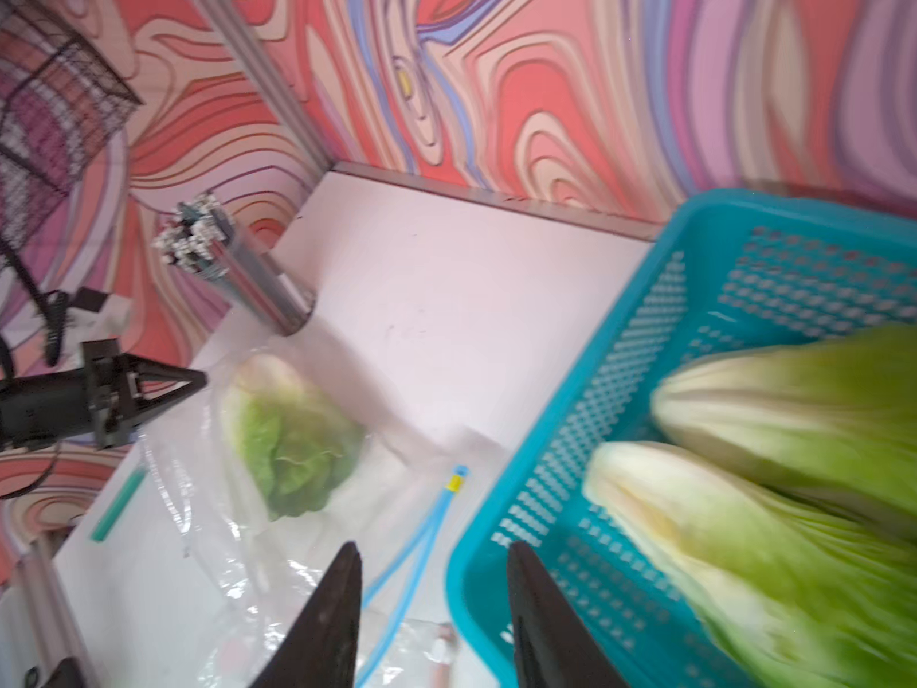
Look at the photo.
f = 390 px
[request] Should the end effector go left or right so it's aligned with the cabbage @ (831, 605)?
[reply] right
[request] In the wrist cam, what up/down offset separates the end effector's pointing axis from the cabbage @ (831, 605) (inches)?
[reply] down 4.0 in
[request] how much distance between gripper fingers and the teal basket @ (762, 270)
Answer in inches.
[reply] 13.9 in
